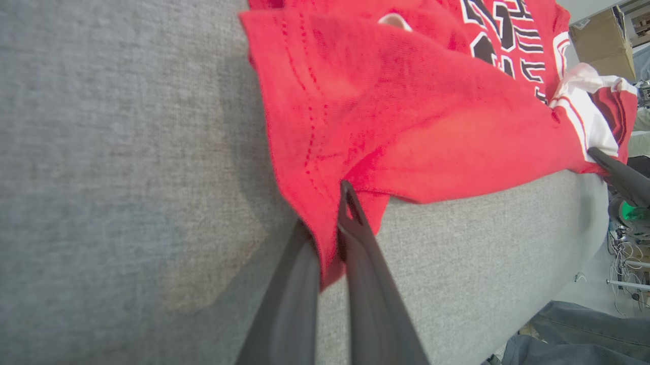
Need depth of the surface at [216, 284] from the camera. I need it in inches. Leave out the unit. 2.9
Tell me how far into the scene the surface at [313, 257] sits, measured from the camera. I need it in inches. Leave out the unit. 2.8
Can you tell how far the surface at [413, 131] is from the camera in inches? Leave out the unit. 4.7
